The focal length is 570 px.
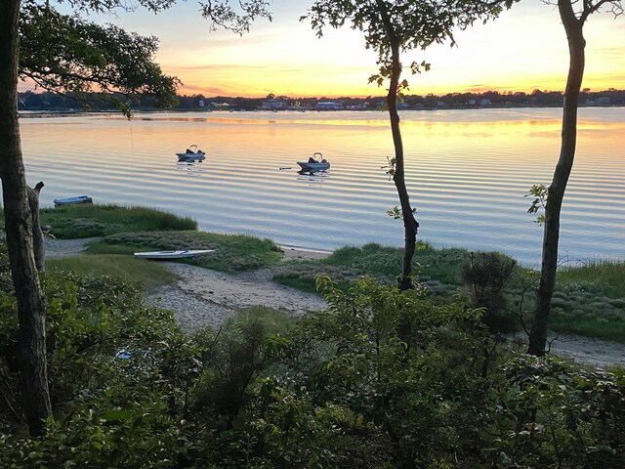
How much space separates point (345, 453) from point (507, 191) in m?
34.8

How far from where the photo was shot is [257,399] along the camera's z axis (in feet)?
13.6

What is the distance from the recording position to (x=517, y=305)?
9445 mm

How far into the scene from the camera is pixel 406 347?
3.82 meters

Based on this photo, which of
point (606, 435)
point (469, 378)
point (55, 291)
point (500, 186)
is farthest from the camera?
point (500, 186)

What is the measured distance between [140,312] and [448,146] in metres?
68.1

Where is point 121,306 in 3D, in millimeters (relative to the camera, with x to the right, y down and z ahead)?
(-1748, 657, 5188)

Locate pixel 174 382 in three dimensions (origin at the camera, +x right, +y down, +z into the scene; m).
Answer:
(-0.98, 1.05, 4.01)

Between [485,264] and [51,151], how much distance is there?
233ft

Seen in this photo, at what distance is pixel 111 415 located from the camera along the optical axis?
2600mm

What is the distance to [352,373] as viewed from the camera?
355 centimetres

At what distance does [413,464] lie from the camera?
358cm

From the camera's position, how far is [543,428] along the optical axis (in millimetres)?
2951

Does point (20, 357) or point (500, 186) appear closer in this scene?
point (20, 357)

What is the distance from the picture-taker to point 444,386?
3.71 meters

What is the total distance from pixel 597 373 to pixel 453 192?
34.4 m

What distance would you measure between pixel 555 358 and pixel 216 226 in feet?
89.6

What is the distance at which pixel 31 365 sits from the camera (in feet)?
11.1

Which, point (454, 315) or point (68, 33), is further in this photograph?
point (68, 33)

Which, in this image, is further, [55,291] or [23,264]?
[55,291]

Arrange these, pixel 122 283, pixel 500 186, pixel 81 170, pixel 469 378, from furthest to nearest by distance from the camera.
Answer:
pixel 81 170
pixel 500 186
pixel 122 283
pixel 469 378

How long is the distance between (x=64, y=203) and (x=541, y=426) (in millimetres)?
32727

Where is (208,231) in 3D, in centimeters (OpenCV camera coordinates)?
(-516, -17, 2814)
